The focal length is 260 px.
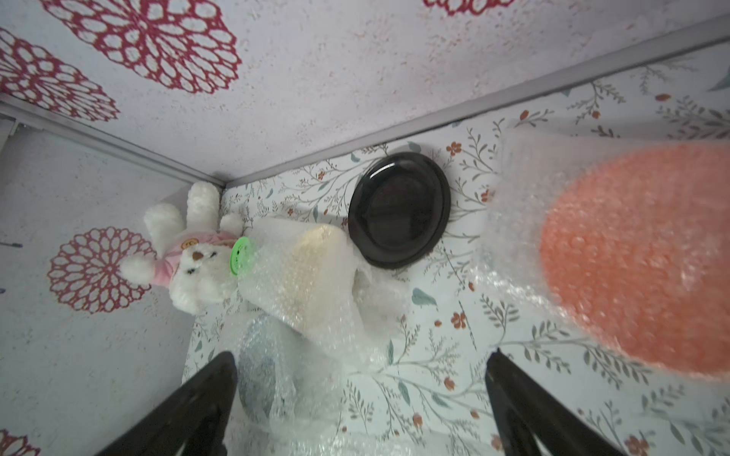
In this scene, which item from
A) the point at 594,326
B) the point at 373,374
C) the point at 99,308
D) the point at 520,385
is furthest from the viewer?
the point at 99,308

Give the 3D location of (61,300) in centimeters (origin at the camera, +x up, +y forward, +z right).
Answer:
(-14.0, 49.7, -58.6)

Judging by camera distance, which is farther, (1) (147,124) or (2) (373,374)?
(1) (147,124)

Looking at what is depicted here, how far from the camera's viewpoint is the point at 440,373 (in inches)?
10.86

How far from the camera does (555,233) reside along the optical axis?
0.226 meters

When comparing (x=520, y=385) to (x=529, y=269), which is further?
(x=529, y=269)

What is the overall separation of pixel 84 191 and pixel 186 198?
0.186 m

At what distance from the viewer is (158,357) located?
612 millimetres

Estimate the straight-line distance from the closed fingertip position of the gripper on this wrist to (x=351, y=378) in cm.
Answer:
28.0

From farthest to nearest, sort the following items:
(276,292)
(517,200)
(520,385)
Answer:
(276,292) → (517,200) → (520,385)

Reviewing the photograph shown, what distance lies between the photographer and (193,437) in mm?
78

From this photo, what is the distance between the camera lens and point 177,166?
2.128ft

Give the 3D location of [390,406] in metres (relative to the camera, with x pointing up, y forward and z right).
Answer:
(-0.199, 0.298, 0.033)

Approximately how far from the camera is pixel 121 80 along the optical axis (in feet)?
1.279

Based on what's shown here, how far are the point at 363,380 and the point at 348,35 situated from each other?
0.392 m

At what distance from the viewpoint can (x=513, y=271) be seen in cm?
23.2

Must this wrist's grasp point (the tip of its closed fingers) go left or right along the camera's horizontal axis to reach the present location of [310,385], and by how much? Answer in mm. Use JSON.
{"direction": "left", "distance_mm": 76}

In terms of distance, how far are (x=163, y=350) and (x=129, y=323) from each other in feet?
0.322

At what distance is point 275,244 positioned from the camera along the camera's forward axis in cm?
43.4

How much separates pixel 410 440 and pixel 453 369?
8.9 centimetres

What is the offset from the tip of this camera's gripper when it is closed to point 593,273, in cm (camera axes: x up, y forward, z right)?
(1.3, 10.9, 18.5)

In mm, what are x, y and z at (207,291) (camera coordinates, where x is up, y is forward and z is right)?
(-116, 468, -284)

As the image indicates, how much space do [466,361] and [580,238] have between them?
151 millimetres

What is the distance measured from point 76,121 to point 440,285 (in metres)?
0.736

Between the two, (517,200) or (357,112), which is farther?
(357,112)

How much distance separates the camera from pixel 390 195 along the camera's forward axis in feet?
1.199

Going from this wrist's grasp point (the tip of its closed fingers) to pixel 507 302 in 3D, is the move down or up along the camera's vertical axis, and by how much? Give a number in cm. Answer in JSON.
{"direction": "down", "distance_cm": 2.3}
